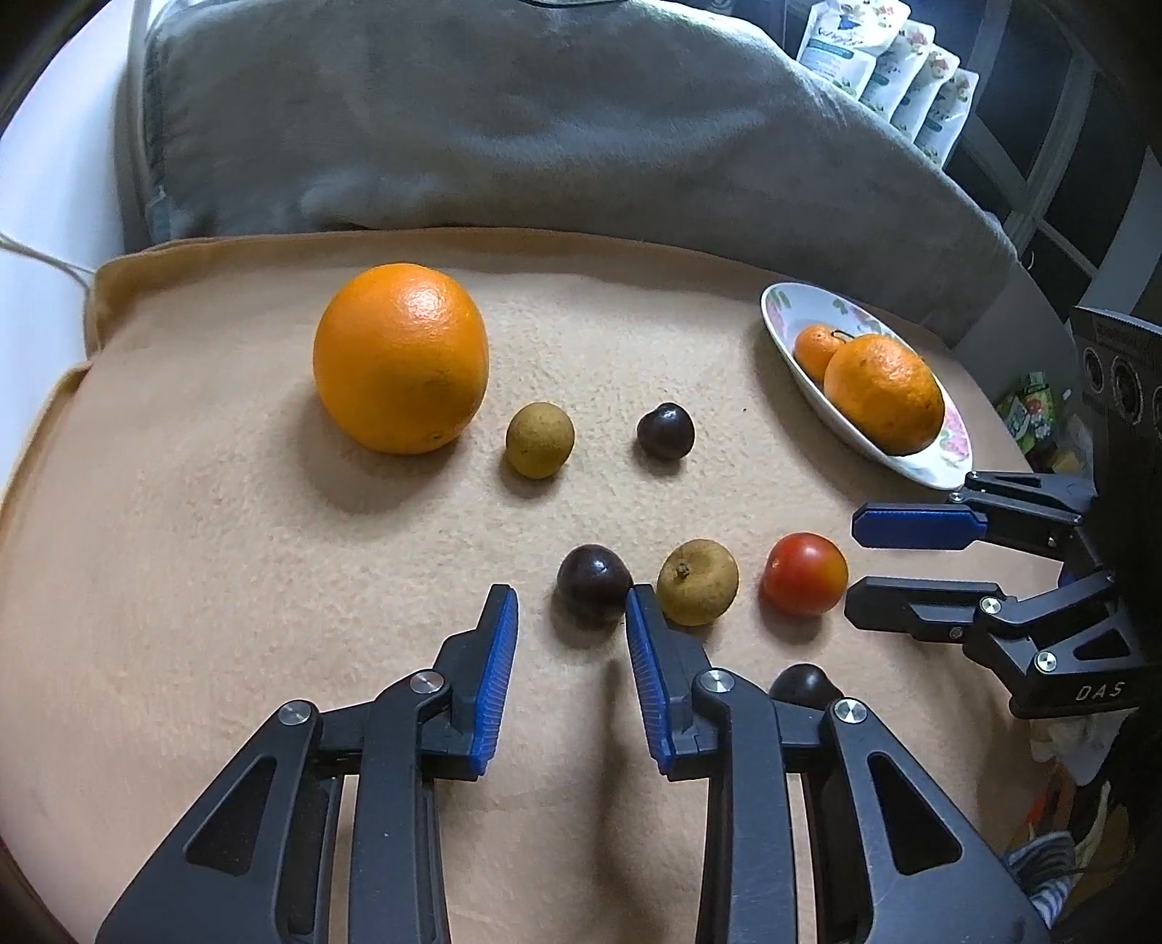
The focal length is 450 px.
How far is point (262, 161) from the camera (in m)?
0.163
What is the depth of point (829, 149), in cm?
20.6
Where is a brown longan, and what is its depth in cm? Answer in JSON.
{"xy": [696, 581], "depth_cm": 12.7}
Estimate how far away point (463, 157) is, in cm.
18.7
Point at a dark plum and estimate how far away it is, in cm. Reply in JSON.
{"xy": [593, 584], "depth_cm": 12.5}
